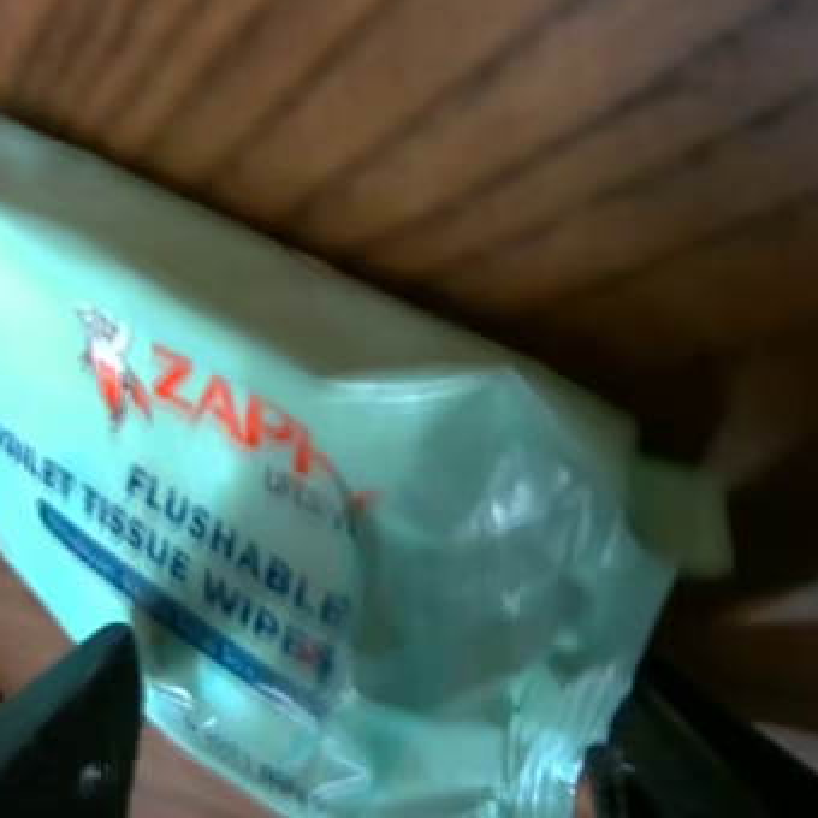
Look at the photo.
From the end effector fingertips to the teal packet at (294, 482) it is 2.9 centimetres.
